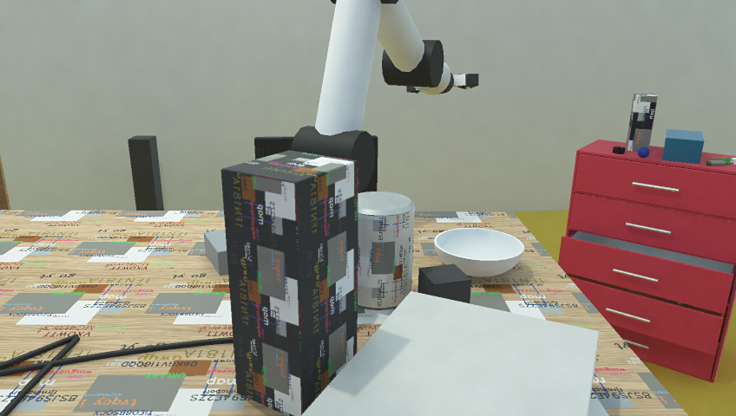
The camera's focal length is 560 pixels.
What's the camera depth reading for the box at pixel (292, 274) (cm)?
About 37.8 centimetres
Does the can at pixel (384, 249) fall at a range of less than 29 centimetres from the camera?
Nope
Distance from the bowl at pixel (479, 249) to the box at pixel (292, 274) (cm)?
About 39.0 centimetres
